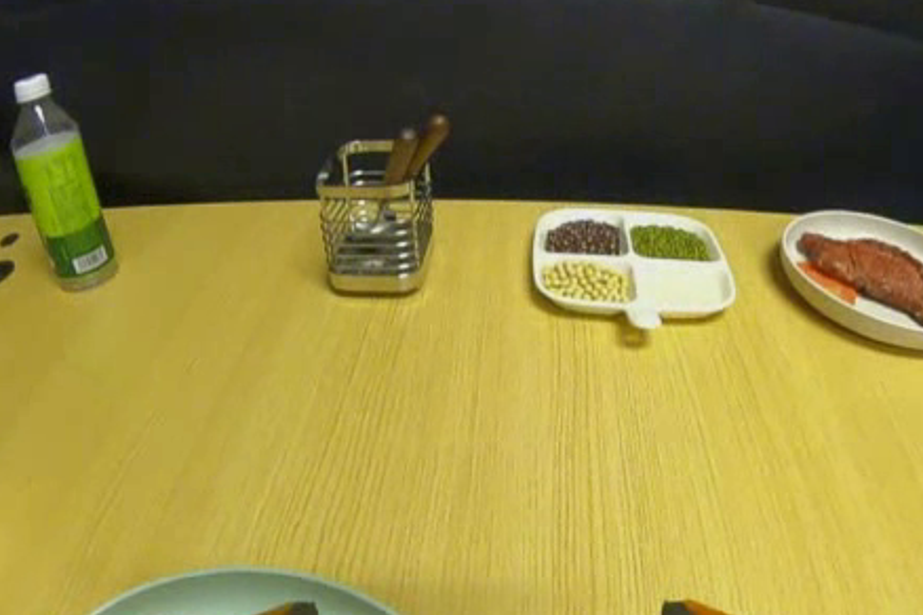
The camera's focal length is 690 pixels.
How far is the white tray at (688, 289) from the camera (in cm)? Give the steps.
Actual size ≈ 16.1 cm
Opposite edges: (529, 264), (731, 274)
Size in pixels = √((731 − 529)² + (274 − 264)²) = 202 px
Distance from the camera = focal length × actual size ÷ size in pixels = 690 × 16.1 ÷ 202 = 55.0 cm
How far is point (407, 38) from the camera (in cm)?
59.5
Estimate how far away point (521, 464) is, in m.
0.380
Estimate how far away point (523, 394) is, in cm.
43.0
